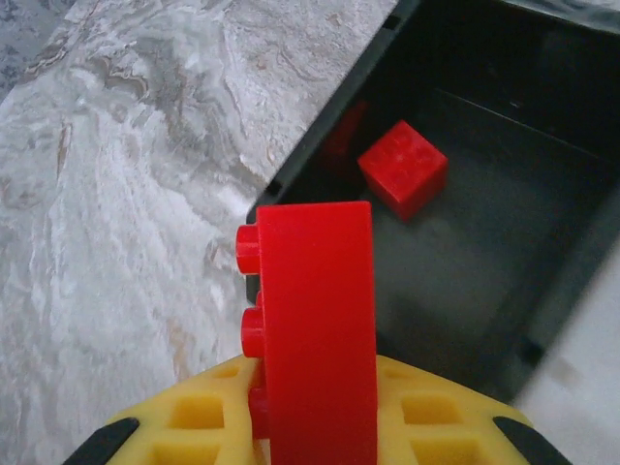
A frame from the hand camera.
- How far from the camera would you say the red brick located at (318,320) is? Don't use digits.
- six centimetres
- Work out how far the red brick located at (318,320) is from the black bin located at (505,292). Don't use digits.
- seventeen centimetres
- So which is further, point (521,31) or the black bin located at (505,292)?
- the black bin located at (505,292)
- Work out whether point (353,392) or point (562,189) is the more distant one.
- point (562,189)
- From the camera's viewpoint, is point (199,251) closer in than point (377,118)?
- no
